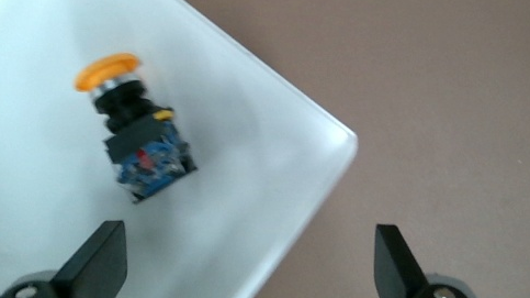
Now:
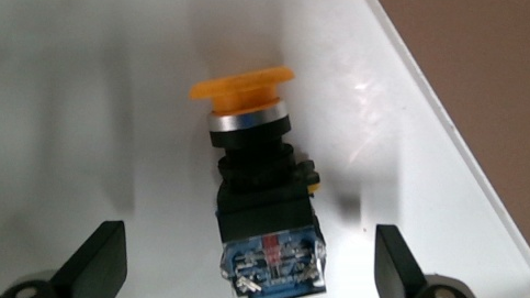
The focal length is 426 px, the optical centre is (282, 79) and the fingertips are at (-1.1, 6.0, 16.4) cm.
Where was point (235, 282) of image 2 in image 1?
[128, 187]
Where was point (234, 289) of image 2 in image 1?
[129, 193]
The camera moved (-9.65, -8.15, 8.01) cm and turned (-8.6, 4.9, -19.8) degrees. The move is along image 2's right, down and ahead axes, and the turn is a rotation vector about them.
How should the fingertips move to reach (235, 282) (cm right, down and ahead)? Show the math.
In image 1: (128, 187)
Lens distortion: small
With the camera's turn undone = (128, 187) rotated by (8.6, -4.9, 19.8) degrees = (72, 60)
Disparity in y = 60 - 282 = -222 px
Pixels from centre = 60 - 79 = -19 px
Depth = (focal length * move down - pixels from centre * move ahead) / disparity = (426 * (-8.15) - (-19) * 8.01) / (-222) = (-3471.9 - (-152.19)) / (-222) = -3319.71 / (-222) = 15.0 cm
Right of the camera = (x - centre x) * depth / focal length = (235 - 282) * 15.0 / 426 = -1.7 cm
Down from the camera = (y - centre y) * depth / focal length = (282 - 79) * 15.0 / 426 = 7.1 cm
Offset = (right, down, depth) - fingertips = (-1.7, 7.1, 15.0) - (-1.1, 6.0, 16.4) = (-0.6, 1.1, -1.4) cm
Would the fingertips close on that exact spot? maybe
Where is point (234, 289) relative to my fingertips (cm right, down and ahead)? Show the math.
In image 1: (129, 193)
Lens distortion: small
With the camera's turn undone = (129, 193) rotated by (8.6, -4.9, 19.8) degrees = (71, 66)
Disparity in y = 66 - 289 = -223 px
Pixels from centre = 66 - 79 = -13 px
Depth = (focal length * move down - pixels from centre * move ahead) / disparity = (426 * (-8.15) - (-13) * 8.01) / (-223) = (-3471.9 - (-104.13)) / (-223) = -3367.77 / (-223) = 15.1 cm
Right of the camera = (x - centre x) * depth / focal length = (234 - 282) * 15.1 / 426 = -1.7 cm
Down from the camera = (y - centre y) * depth / focal length = (289 - 79) * 15.1 / 426 = 7.4 cm
Offset = (right, down, depth) - fingertips = (-1.7, 7.4, 15.1) - (-1.1, 6.0, 16.4) = (-0.6, 1.4, -1.3) cm
Would the fingertips close on that exact spot? maybe
